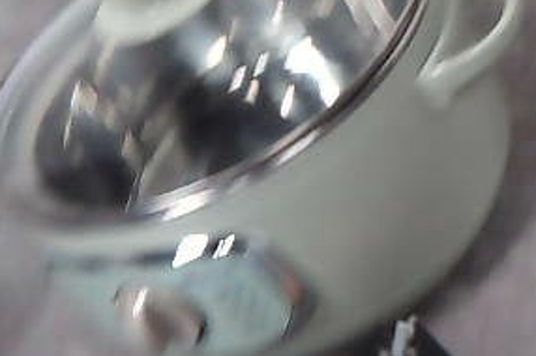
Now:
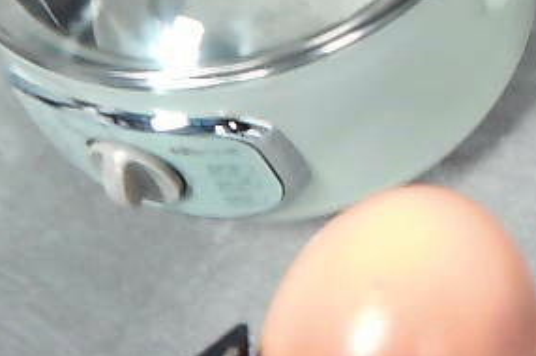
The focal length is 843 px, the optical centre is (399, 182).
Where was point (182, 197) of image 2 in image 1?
[202, 336]
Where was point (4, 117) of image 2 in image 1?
[73, 340]
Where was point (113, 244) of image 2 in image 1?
out of view
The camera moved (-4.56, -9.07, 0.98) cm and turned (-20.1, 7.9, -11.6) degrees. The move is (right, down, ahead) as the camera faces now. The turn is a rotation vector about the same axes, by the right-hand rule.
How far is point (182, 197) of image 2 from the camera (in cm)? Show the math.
Match in image 1: (202, 336)
Lens distortion: small
With the camera's turn undone = (202, 336) rotated by (20.1, -7.9, 11.6) degrees = (75, -19)
Parallax in y = -19 - 197 = -216 px
Pixels from centre = -19 - 182 = -201 px
Depth = (focal length · move down - pixels from centre · move ahead) / parallax = (843 · (-9.07) - (-201) · 0.98) / (-216) = (-7646.01 - (-196.98)) / (-216) = -7449.03 / (-216) = 34.5 cm
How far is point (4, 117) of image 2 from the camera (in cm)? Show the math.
Match in image 1: (73, 340)
Lens distortion: small
With the camera's turn undone = (73, 340) rotated by (20.1, -7.9, 11.6) degrees = (-70, -44)
Parallax in y = -44 - 117 = -161 px
Pixels from centre = -44 - 182 = -226 px
Depth = (focal length · move down - pixels from centre · move ahead) / parallax = (843 · (-9.07) - (-226) · 0.98) / (-161) = (-7646.01 - (-221.48)) / (-161) = -7424.53 / (-161) = 46.1 cm
